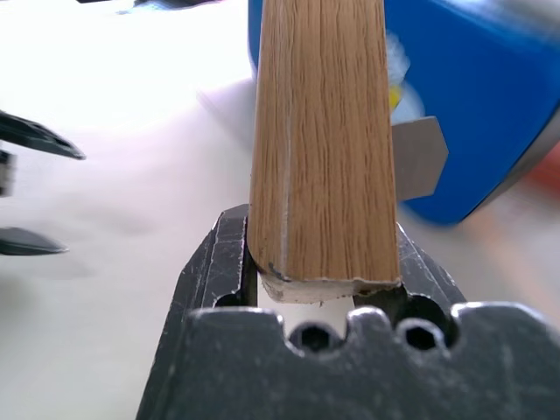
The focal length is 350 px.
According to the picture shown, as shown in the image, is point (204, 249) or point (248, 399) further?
point (204, 249)

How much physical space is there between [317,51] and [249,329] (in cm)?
5.7

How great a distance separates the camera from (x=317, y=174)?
65 millimetres

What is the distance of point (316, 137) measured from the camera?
67 mm

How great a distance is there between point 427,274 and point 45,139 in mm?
259

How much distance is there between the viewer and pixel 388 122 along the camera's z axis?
0.069 metres

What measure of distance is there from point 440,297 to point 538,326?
0.049 ft

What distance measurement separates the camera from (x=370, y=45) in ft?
0.241

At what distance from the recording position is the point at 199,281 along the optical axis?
0.210ft

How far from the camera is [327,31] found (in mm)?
74

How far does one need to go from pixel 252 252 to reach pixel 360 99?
38 mm

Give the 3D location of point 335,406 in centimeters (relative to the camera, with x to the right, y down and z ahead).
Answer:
(0.8, 2.5, 4.4)

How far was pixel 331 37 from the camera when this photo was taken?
7.4 centimetres

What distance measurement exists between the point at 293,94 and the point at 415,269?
0.042 meters

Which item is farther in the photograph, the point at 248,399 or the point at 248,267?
the point at 248,267

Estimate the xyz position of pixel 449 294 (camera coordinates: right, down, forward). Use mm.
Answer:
(31, 15, 61)

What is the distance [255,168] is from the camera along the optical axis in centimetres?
7.2

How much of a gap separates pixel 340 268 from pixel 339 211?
0.010m

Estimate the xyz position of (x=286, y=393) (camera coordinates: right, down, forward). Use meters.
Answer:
(0.001, 0.023, 0.042)

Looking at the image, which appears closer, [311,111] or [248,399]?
[248,399]

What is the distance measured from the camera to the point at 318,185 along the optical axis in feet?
0.211
